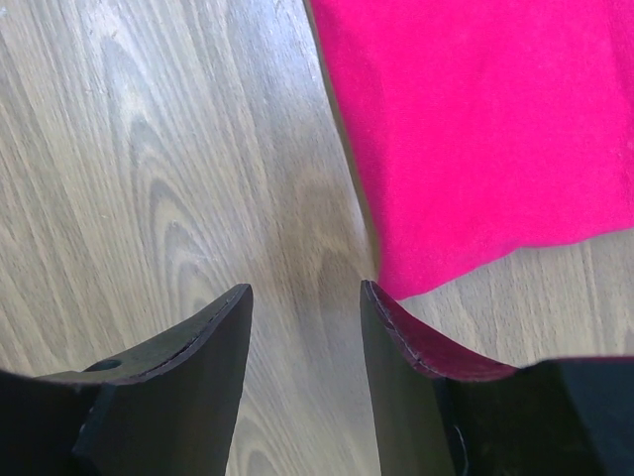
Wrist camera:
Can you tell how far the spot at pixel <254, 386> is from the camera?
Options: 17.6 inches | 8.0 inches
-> 8.0 inches
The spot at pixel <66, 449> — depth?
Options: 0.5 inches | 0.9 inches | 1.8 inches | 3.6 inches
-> 1.8 inches
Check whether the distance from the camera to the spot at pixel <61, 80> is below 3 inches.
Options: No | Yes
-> No
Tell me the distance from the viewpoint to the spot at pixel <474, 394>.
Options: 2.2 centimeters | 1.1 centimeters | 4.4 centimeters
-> 4.4 centimeters
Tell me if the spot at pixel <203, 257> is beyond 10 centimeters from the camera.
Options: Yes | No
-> Yes
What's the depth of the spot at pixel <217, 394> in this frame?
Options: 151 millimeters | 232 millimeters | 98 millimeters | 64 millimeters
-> 98 millimeters
